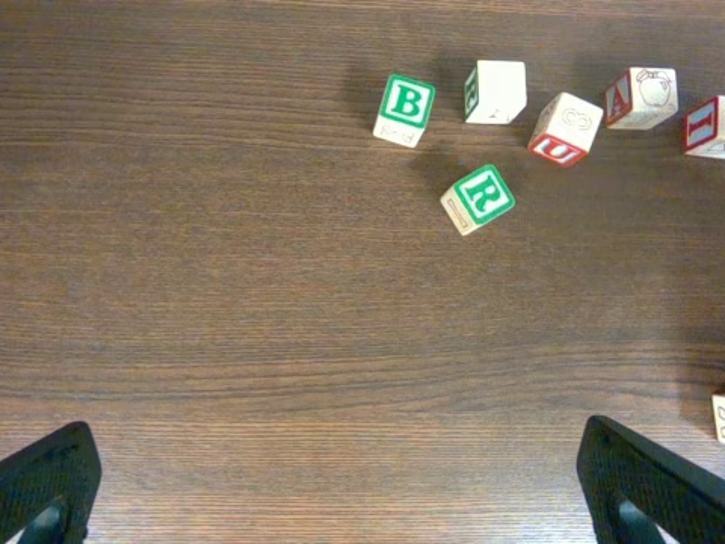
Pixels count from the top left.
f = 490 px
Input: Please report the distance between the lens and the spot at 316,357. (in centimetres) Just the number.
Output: 31
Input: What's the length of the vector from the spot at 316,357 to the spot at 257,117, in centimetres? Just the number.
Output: 16
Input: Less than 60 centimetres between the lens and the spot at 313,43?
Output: yes
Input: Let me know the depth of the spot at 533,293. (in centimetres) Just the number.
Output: 33
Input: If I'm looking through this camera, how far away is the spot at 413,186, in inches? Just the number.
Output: 13
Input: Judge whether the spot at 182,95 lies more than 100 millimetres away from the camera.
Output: yes
